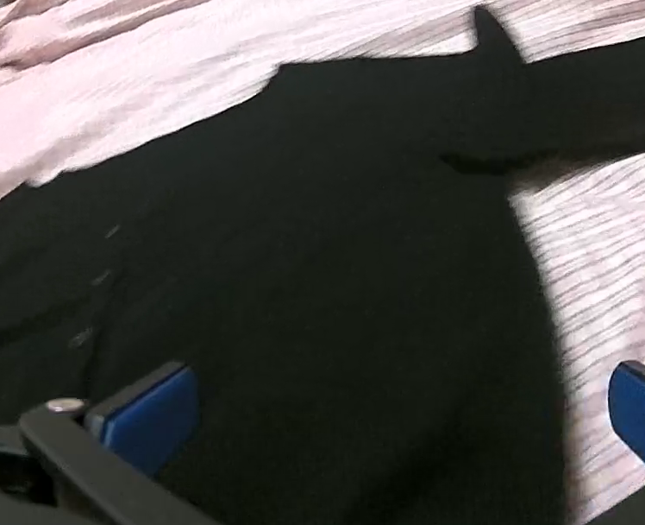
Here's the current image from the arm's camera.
What distance separates the spot at [266, 392] from the camera, in centimeters?
=> about 24.6 cm
For the spot at [525, 87] and the spot at [139, 193], which is farther from the camera?
=> the spot at [139, 193]
Looking at this photo, what's the depth of the spot at [546, 165], in centimeters?
=> about 29.6 cm
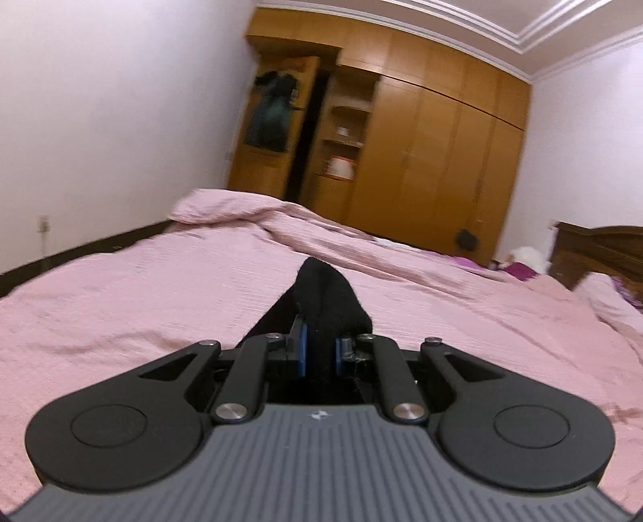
What distance separates the spot at [160, 17] from the camera, in centimeters?
=> about 122.4 cm
For the spot at [502, 256] and the spot at [457, 20], which is farther from the camera?
=> the spot at [502, 256]
Looking at this photo, what's the depth of the spot at [402, 179], in centimeters?
=> about 274.7 cm
